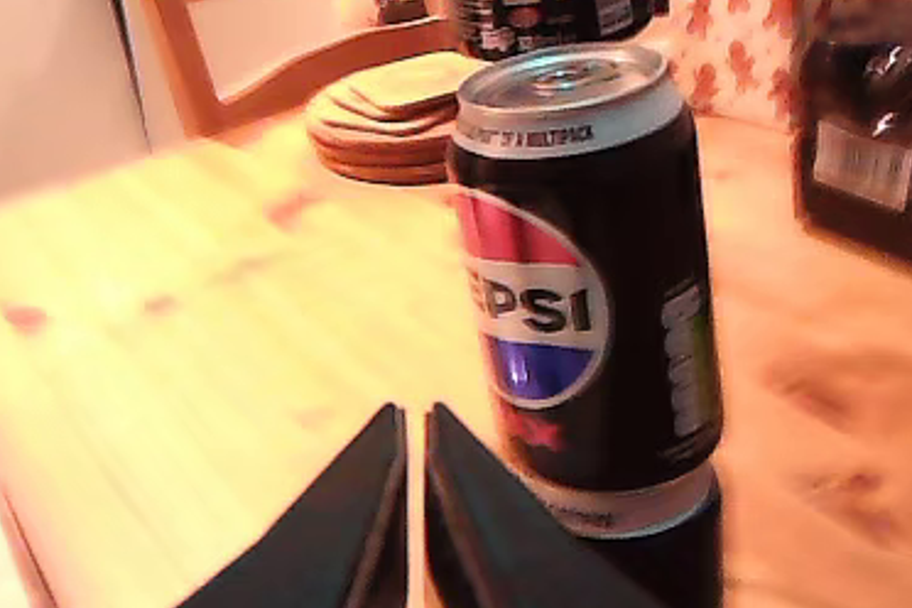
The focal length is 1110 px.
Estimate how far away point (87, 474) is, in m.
0.54
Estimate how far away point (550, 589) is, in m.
0.09
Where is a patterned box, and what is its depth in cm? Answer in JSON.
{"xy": [741, 13], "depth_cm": 78.1}
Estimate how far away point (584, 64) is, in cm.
28.8
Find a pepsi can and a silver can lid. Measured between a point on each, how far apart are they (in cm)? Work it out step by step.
Pepsi can: pixel (572, 150), depth ≈ 26.1 cm
Silver can lid: pixel (557, 101), depth ≈ 26.6 cm
Gap in the image plane ≈ 1.2 cm
Depth gap = 26.6 - 26.1 = 0.5 cm
Total distance = √(gap in the image plane² + depth gap²) = √(1.2² + 0.5²) = 1.3 cm
